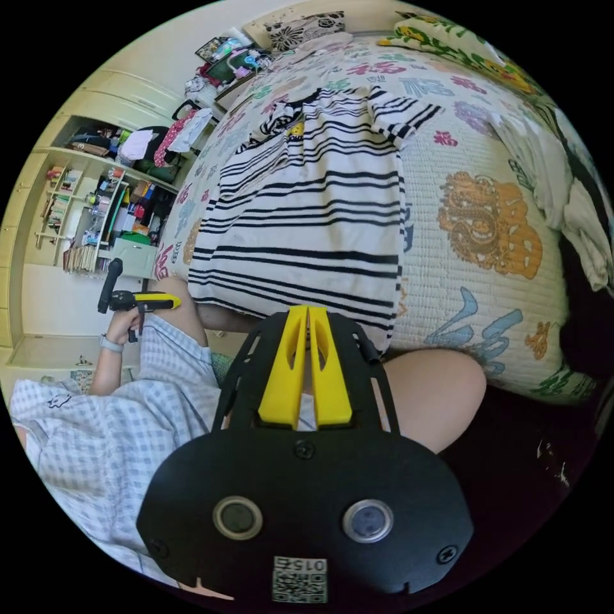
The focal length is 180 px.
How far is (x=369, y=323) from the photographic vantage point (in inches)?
8.90

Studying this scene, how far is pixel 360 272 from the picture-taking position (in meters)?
0.230

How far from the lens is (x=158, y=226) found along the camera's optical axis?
5.929 feet

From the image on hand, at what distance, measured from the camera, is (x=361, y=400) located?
6.3 cm

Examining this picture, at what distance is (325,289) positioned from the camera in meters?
0.256

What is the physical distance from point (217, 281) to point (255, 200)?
201 millimetres

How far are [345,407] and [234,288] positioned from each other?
1.158 ft

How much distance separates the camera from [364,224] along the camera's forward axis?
23.0cm

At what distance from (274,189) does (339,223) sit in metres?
0.175

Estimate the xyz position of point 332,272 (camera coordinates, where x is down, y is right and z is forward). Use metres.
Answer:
(-0.055, 0.033, 0.250)

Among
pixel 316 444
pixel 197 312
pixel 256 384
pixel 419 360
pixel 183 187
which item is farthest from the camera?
pixel 183 187

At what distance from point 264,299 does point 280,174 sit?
26.6 centimetres

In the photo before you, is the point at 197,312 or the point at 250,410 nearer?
the point at 250,410

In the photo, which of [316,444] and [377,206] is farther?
[377,206]

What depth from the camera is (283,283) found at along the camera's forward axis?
292mm

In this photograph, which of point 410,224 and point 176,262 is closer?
point 410,224

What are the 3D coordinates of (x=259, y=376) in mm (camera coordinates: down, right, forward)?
(28, -21, 72)

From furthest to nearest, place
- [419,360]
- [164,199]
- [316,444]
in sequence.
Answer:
[164,199] → [419,360] → [316,444]

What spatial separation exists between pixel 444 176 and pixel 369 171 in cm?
11.8

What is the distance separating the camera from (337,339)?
0.090 metres

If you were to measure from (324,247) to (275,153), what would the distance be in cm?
30.5

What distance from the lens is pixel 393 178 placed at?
8.13 inches

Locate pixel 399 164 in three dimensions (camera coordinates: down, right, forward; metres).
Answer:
(-0.231, 0.141, 0.202)
